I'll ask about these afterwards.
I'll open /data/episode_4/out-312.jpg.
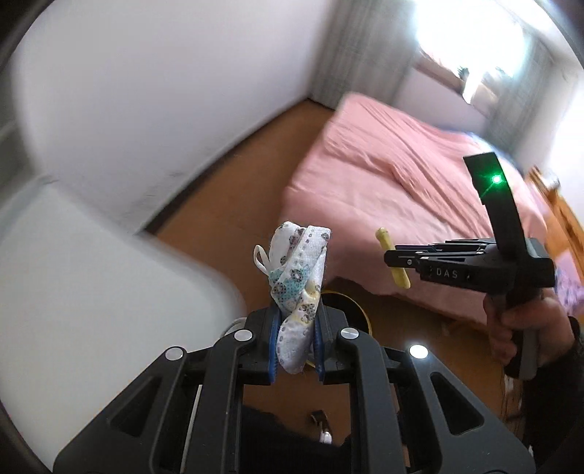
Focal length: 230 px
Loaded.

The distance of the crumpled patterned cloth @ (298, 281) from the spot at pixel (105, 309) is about 167 millimetres.
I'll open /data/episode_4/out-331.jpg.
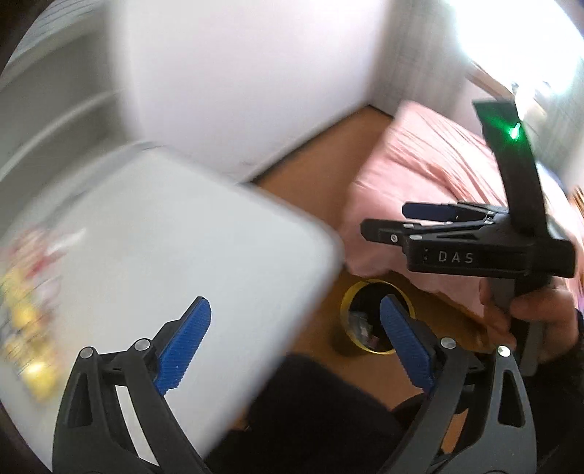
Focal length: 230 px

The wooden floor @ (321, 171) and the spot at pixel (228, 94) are 803 millimetres apart.
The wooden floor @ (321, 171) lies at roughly 1365 millimetres from the camera.
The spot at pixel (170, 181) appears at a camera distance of 282 millimetres.
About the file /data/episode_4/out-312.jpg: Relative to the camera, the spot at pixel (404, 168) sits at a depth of 922 millimetres.
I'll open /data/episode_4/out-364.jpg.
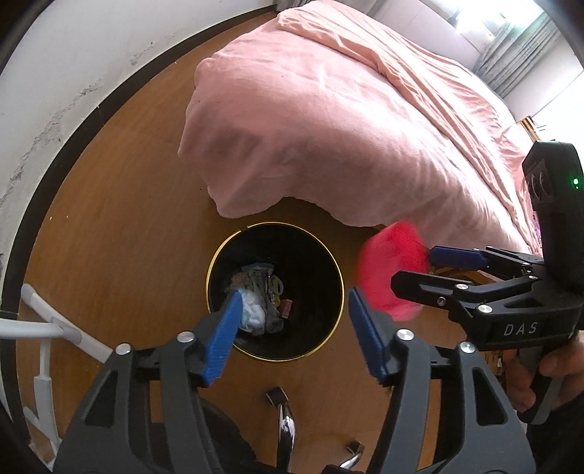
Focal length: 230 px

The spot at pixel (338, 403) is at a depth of 519 millimetres.
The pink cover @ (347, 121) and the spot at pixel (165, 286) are 523 millimetres apart.
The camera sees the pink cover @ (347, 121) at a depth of 263 millimetres.
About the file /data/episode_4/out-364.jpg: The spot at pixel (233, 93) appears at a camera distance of 244 millimetres.
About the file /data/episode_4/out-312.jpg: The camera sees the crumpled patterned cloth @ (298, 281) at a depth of 97 millimetres.
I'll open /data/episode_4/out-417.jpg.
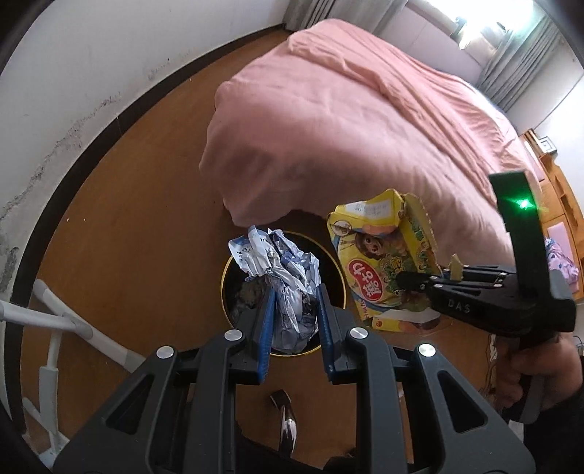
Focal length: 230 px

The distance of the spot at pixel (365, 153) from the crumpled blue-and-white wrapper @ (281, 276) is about 279 millimetres.
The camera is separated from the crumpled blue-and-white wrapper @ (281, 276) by 121 millimetres.
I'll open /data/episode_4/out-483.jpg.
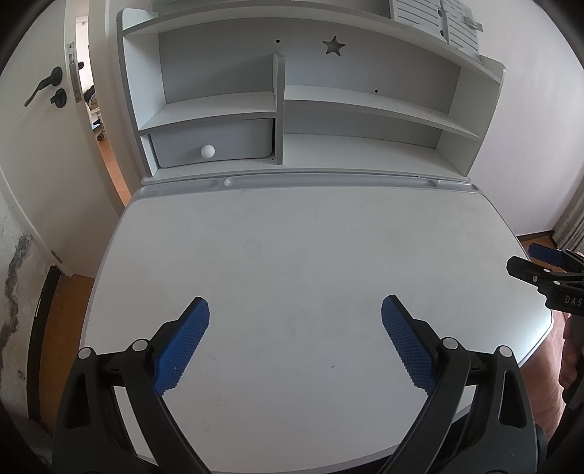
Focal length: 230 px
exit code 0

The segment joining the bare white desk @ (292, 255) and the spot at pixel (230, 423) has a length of 197 millimetres.
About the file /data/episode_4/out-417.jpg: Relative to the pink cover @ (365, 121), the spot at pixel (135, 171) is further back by 208 millimetres.
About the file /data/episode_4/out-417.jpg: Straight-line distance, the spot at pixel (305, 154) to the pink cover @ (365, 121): 198 millimetres.
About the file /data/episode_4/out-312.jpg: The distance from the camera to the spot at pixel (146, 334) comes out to 132 millimetres.
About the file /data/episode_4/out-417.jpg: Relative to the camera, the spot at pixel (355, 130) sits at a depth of 342 millimetres.
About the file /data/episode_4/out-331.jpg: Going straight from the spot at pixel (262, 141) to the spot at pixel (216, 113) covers 374 millimetres.
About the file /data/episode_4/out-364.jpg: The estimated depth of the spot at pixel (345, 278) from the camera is 664 millimetres.
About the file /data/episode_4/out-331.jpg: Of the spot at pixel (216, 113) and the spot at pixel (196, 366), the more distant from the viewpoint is the spot at pixel (216, 113).
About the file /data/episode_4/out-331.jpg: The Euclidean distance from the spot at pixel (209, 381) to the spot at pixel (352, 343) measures 731 millimetres.
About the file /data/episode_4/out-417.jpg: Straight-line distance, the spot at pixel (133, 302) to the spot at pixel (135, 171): 439 millimetres.
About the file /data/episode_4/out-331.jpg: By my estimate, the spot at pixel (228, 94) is 694 millimetres from the camera.
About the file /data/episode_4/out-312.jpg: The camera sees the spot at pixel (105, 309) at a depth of 131 millimetres.
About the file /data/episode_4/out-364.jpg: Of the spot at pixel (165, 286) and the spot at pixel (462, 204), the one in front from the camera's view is the spot at pixel (462, 204).
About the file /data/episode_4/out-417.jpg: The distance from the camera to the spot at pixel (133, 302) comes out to 467 millimetres.
